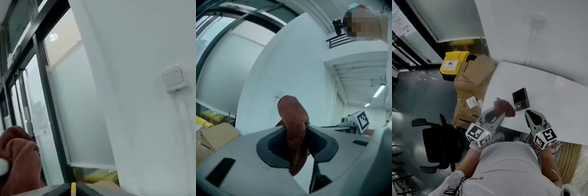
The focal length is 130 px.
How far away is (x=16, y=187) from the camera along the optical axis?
0.428 ft

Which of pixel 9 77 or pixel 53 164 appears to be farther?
pixel 9 77

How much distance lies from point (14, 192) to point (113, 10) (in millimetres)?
849

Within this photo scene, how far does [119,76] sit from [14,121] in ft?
8.568

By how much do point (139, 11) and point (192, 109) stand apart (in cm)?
49.0

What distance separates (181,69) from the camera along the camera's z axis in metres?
0.499

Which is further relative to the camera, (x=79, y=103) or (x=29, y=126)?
(x=29, y=126)

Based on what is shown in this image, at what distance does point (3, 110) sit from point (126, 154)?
3.546m

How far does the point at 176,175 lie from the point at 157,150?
0.137 meters

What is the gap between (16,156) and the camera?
0.151 metres

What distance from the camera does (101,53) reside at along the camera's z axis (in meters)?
0.736

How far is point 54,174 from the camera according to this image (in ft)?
4.891

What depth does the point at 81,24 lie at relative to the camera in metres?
0.820

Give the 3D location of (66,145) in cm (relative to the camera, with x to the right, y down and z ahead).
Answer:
(-35.1, 54.2, 143.3)

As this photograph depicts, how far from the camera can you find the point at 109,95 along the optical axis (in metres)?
0.700

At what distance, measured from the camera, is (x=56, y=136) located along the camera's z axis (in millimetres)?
1416

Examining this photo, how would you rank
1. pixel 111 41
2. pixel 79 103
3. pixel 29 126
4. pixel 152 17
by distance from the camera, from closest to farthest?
pixel 152 17 → pixel 111 41 → pixel 79 103 → pixel 29 126

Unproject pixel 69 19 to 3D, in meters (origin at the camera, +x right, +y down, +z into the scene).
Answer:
(-0.296, -0.902, 1.422)

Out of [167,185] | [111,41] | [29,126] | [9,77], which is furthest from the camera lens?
[9,77]

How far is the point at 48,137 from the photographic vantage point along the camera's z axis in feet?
5.119

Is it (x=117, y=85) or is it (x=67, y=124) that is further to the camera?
(x=67, y=124)

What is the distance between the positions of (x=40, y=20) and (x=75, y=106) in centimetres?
121.9

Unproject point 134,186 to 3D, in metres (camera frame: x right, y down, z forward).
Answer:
(0.196, 0.431, 0.588)
